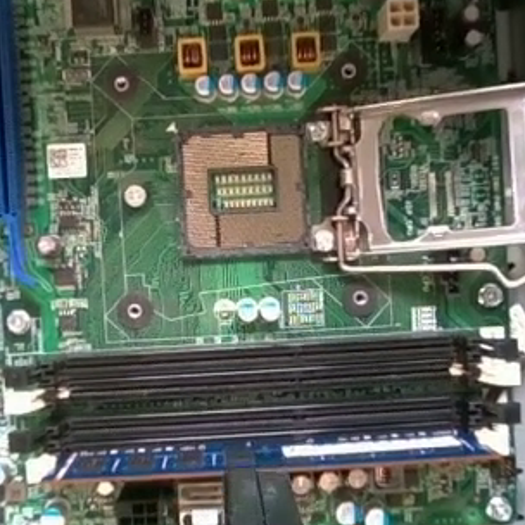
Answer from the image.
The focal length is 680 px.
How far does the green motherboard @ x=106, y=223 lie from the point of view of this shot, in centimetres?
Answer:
22.8 cm
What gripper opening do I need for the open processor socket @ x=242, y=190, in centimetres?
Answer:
3.9 cm
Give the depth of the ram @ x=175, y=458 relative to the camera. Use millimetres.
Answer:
214 mm
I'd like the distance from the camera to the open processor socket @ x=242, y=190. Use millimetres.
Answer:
226 mm
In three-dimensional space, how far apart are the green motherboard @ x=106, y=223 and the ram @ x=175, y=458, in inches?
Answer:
3.1 in
